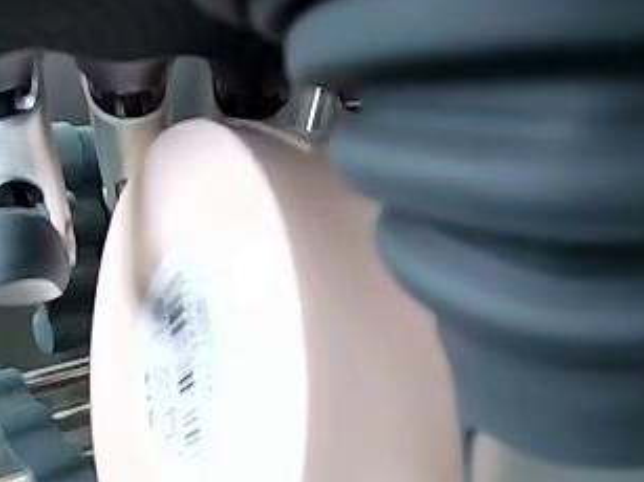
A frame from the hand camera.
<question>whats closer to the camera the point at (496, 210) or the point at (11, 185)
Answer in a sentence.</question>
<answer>The nearer to the camera, of the point at (496, 210) and the point at (11, 185), is the point at (496, 210).</answer>
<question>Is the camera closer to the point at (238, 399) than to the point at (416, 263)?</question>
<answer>no</answer>
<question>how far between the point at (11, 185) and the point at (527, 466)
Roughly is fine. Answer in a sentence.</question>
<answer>A string stretched from the point at (11, 185) to the point at (527, 466) would measure 11 cm.</answer>
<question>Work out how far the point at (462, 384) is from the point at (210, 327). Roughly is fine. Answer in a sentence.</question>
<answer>In the real scene, the point at (462, 384) and the point at (210, 327) are separated by 4 cm, point to point.</answer>
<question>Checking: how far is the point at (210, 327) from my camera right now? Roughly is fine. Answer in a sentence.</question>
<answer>The camera depth at the point at (210, 327) is 10 cm.</answer>
